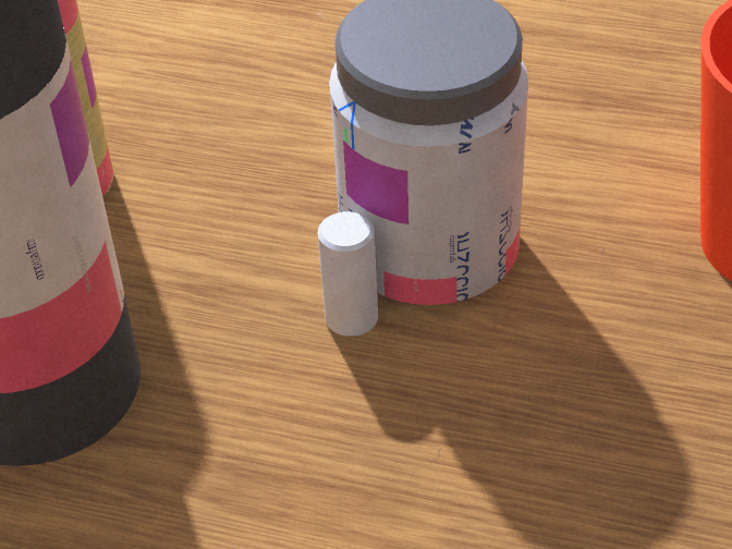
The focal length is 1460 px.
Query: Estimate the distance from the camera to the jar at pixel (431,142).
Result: Approx. 19.5in.
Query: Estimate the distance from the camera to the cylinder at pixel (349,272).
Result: Approx. 20.6in.
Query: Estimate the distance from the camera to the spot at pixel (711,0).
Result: Approx. 27.1in.
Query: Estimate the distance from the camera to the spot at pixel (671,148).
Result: Approx. 24.3in.
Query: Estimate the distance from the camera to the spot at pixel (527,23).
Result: Approx. 26.8in.
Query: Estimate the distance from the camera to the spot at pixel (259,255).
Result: Approx. 22.9in.
